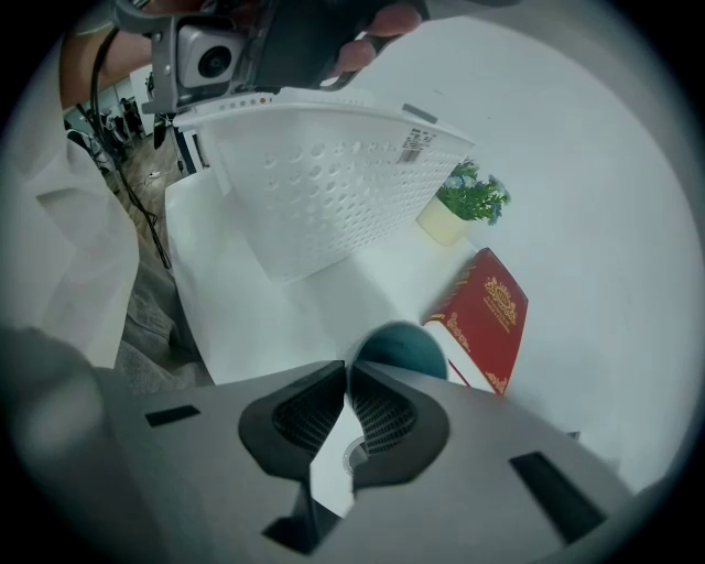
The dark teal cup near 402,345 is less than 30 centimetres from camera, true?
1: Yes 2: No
1
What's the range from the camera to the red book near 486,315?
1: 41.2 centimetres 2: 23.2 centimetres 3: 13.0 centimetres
2
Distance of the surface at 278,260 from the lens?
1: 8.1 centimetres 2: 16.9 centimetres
2
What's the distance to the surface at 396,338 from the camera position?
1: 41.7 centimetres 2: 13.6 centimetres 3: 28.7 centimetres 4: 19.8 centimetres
2
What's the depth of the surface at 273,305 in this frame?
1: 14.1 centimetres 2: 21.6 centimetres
2
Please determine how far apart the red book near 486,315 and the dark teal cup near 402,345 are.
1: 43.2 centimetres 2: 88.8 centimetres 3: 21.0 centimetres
3
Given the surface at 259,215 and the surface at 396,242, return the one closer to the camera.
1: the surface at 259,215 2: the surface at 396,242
1
